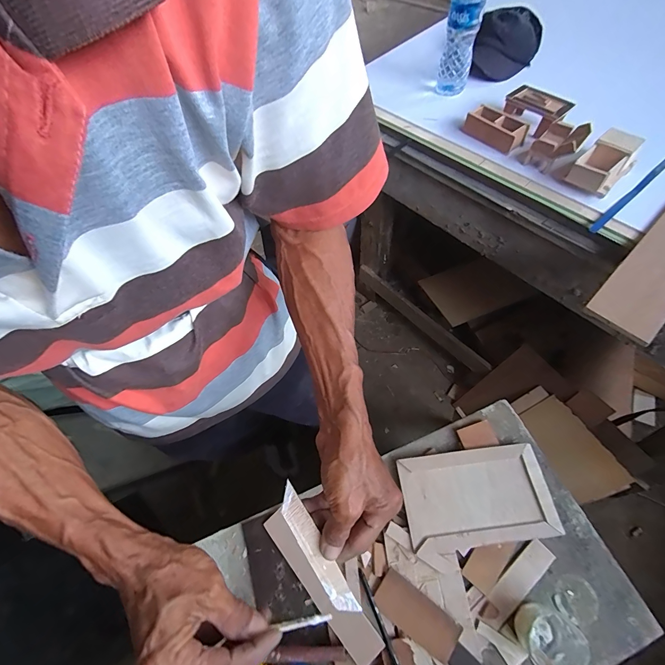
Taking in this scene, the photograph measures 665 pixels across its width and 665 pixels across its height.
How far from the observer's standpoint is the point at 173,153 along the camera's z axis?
0.169m

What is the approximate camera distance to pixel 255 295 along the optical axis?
0.420 m

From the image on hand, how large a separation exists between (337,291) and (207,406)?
249mm

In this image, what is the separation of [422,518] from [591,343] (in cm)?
102.2

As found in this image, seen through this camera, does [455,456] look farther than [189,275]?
Yes

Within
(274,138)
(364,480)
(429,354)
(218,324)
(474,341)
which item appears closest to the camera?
(274,138)

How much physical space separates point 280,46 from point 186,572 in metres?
0.360

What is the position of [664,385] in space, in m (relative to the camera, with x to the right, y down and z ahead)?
(1.087, 0.174, 1.103)

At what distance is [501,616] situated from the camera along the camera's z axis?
1.493 feet

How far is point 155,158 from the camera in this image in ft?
0.562

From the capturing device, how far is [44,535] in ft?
0.847

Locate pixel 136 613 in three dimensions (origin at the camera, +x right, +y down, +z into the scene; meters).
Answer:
(-0.142, 0.203, 0.244)

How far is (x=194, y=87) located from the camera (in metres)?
0.157

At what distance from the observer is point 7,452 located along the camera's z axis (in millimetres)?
262

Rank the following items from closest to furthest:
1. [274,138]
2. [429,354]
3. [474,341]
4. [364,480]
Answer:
[274,138], [364,480], [474,341], [429,354]

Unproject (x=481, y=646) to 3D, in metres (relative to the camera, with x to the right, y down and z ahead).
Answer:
(0.194, 0.409, 0.439)

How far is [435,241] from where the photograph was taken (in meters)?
1.246

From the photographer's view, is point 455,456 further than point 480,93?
No

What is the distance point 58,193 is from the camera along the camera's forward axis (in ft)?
0.435

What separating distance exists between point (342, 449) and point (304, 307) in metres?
0.137

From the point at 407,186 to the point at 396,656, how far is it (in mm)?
852

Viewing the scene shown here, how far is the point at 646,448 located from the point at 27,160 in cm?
113.9

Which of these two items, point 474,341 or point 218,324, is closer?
point 218,324
